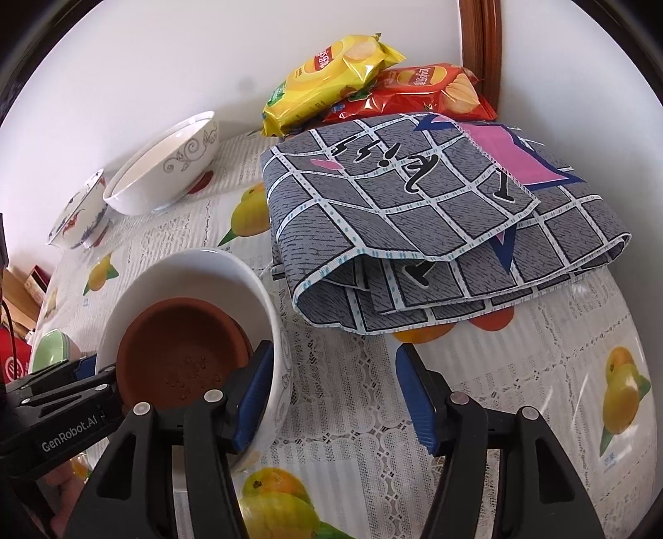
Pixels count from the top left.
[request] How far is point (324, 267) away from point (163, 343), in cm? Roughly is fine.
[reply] around 10 cm
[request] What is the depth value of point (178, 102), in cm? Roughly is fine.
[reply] around 28 cm
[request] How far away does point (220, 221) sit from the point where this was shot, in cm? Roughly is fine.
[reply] around 22 cm
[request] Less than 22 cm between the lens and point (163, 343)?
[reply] yes
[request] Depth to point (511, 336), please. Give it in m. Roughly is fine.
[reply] around 0.13 m
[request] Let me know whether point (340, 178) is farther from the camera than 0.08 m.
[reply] yes
